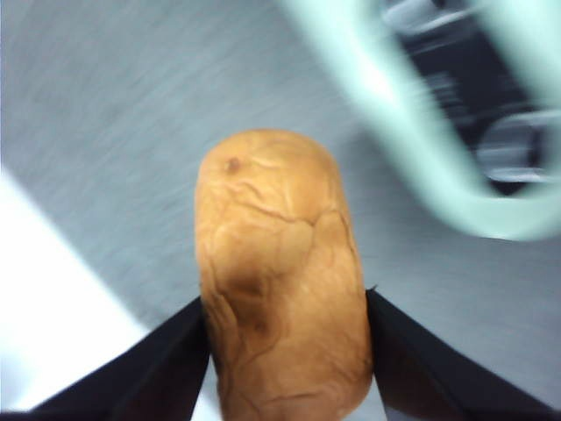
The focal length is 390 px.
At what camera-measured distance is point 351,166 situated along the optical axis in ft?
0.859

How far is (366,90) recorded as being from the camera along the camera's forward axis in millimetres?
199

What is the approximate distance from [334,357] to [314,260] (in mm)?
25

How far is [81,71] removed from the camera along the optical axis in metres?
0.257

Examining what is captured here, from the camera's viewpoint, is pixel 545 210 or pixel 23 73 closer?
pixel 545 210

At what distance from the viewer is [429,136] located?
0.660 ft

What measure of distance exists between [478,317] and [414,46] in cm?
18.9

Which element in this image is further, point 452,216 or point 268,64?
point 268,64

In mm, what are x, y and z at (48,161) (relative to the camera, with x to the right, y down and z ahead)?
(-160, -32, 267)

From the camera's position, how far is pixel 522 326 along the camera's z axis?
27.7 centimetres

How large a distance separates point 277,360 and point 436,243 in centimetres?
20.1

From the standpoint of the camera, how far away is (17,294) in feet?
0.922

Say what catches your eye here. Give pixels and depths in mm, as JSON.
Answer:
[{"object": "potato", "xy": [281, 281], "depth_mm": 99}]

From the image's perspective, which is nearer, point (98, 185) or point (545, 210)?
point (545, 210)

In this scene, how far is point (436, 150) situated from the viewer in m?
0.202

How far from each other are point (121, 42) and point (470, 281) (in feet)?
0.916

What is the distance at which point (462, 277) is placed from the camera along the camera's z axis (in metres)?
0.272

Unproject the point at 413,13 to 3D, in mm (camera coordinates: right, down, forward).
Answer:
(55, -85, 173)
